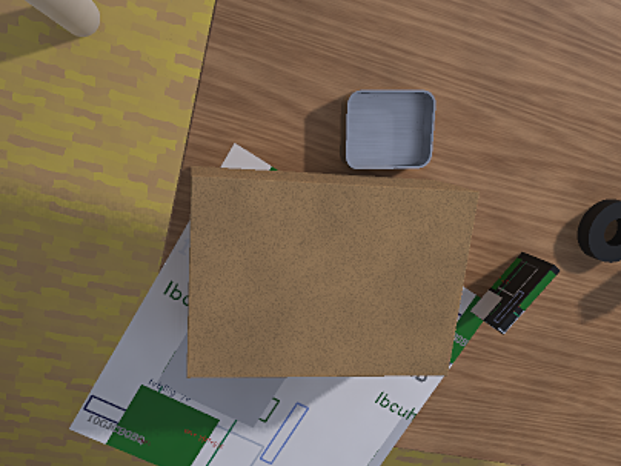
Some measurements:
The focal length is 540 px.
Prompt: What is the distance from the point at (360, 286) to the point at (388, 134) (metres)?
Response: 0.170

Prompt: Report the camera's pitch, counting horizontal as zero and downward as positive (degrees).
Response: 73

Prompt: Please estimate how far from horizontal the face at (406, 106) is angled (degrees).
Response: 0

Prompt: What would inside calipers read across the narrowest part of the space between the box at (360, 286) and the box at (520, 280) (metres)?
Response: 0.068

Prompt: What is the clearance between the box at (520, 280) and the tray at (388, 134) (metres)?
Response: 0.167

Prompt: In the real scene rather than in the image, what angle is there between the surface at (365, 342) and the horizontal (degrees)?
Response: 0

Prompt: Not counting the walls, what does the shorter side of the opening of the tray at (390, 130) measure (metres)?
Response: 0.070

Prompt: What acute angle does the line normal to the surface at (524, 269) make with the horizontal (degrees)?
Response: 0

